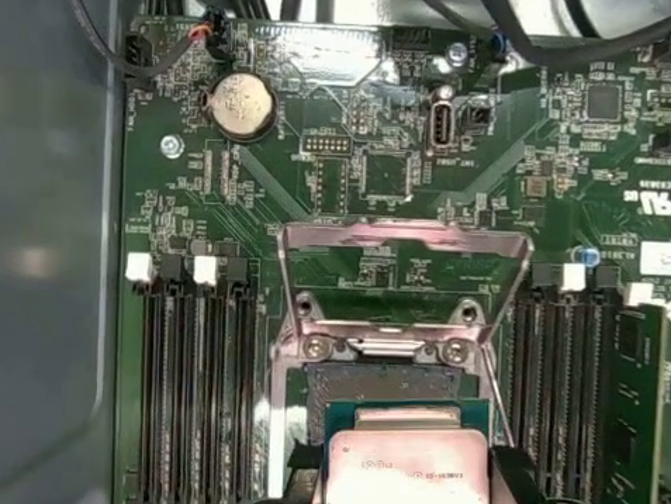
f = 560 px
Is the separation between the point at (110, 339) and the camera under 15 centimetres?
No
What's the z-distance of the point at (154, 387) from the camera? Round it. Write numbers in words.
Nineteen centimetres
Tell me which of the point at (495, 121) and the point at (512, 34) sits nearer to the lens.
The point at (512, 34)
